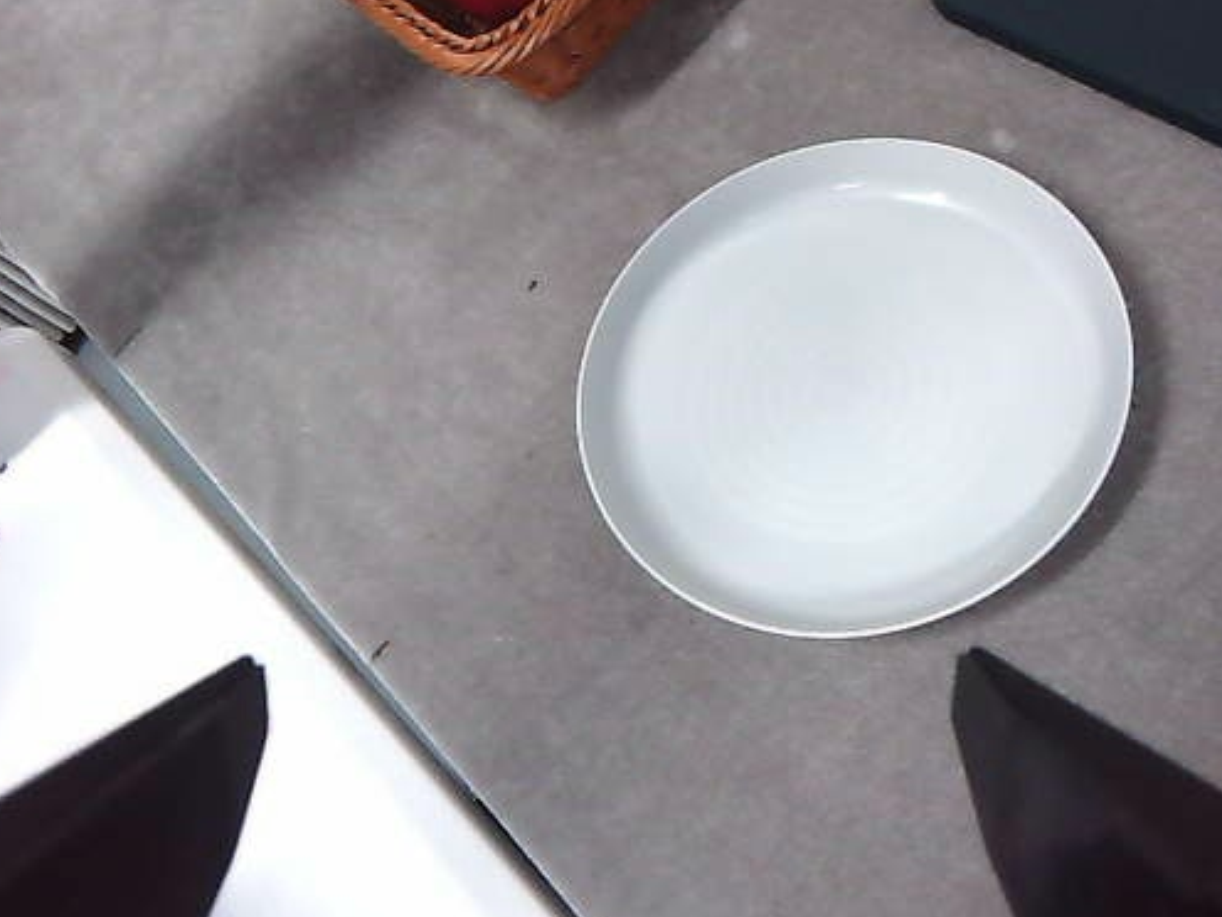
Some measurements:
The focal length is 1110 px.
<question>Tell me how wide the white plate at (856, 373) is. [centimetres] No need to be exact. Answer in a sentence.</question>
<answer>The white plate at (856, 373) measures 18 centimetres across.</answer>
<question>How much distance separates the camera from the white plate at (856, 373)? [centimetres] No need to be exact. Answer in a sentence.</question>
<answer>The camera is separated from the white plate at (856, 373) by 39 centimetres.</answer>
